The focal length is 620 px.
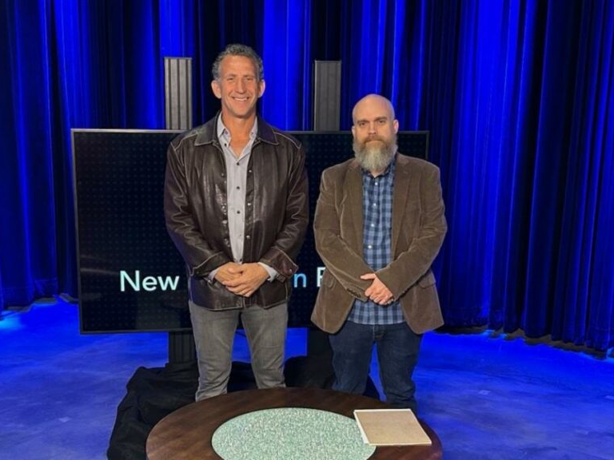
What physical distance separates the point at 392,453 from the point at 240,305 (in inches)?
35.8

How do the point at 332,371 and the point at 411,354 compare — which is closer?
the point at 411,354

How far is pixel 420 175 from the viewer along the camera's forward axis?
2.17 metres

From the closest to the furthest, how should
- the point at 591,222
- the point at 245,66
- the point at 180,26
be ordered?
the point at 245,66
the point at 591,222
the point at 180,26

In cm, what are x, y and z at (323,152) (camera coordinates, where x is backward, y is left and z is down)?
(-293, -8, -36)

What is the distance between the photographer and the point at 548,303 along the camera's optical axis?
3.73m

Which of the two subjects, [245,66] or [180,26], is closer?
[245,66]

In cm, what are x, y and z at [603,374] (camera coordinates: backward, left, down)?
(-333, -159, 78)

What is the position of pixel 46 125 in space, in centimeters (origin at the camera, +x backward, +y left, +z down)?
(-426, 179, -72)

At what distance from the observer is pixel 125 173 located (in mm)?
2786

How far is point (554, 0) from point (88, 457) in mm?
3291

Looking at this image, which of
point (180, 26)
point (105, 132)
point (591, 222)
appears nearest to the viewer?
point (105, 132)

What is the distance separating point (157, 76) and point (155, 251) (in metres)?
1.90

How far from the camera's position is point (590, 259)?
3560 mm

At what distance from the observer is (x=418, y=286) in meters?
2.17

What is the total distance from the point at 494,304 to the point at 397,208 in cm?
205

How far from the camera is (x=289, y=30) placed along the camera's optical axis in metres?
4.08

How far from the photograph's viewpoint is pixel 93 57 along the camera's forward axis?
4.27 m

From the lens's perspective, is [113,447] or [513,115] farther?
[513,115]

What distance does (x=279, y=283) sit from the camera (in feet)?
7.49

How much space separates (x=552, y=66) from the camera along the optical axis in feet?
11.5

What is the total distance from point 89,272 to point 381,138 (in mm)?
1504

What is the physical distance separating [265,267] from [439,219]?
638mm
